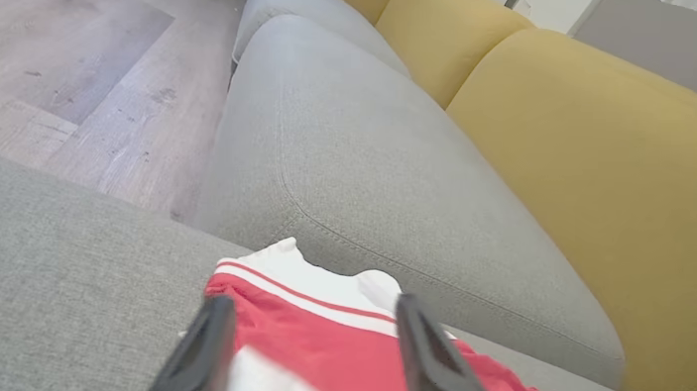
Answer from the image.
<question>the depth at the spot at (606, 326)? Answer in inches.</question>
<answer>26</answer>
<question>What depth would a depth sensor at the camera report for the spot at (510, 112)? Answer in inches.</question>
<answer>50</answer>
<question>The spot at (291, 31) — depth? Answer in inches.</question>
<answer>45</answer>
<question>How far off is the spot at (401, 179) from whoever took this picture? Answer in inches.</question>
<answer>24</answer>
